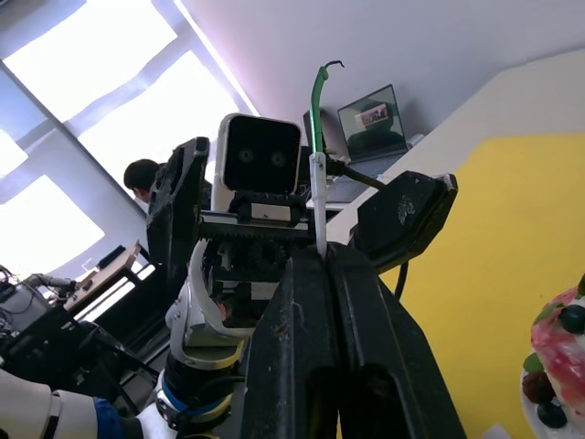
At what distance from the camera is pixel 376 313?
0.217 feet

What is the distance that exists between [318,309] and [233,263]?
84 millimetres

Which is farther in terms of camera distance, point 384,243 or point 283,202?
point 283,202

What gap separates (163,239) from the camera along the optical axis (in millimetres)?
125

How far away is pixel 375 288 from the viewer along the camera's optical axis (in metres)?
0.07

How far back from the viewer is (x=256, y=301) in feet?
0.46

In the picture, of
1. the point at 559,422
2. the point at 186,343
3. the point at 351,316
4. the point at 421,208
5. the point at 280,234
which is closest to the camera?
the point at 351,316

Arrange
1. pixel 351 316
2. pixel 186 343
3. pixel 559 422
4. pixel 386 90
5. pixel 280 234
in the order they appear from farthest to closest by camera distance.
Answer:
pixel 386 90 → pixel 186 343 → pixel 559 422 → pixel 280 234 → pixel 351 316

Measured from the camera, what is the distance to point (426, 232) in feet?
0.38

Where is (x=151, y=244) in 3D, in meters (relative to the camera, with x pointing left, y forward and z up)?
(0.052, 0.130, -0.010)

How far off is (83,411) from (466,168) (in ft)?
1.77

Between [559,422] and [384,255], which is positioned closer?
[384,255]

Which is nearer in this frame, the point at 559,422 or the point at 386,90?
the point at 559,422

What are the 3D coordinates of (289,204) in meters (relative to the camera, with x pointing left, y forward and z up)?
(0.002, 0.165, 0.005)

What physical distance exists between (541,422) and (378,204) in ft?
0.62

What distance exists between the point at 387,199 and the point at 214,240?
0.07 metres

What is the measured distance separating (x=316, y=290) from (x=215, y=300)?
86 mm

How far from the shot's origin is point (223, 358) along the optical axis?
266 mm

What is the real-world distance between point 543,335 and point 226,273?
0.597 ft

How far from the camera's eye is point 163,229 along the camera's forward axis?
4.83 inches

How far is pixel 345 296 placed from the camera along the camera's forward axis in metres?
0.07

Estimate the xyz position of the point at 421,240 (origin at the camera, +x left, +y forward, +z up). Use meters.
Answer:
(-0.042, 0.118, -0.008)

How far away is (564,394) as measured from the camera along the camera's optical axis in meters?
0.19
